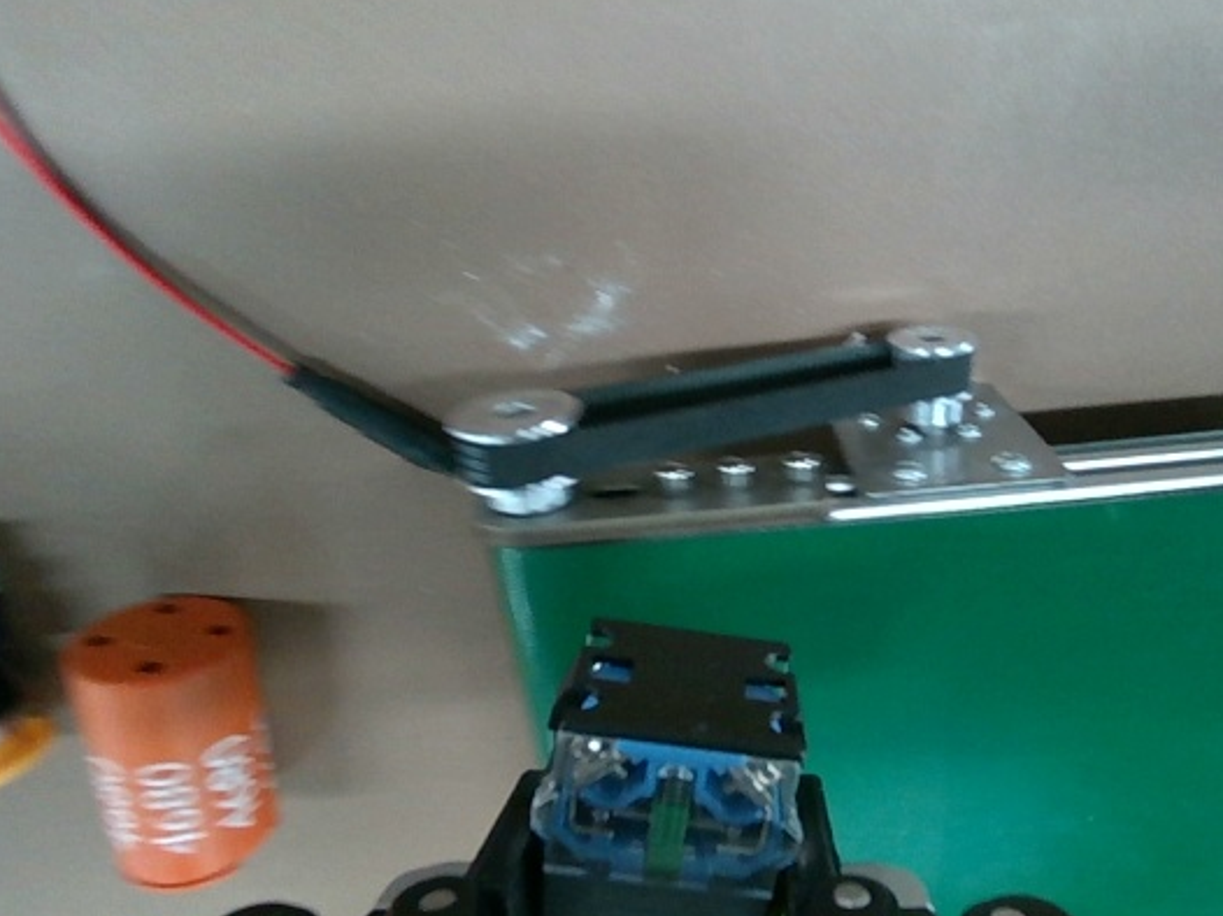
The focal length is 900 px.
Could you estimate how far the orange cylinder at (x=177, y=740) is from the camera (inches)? 10.1 inches.
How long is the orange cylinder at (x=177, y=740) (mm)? It comes to about 90 millimetres.
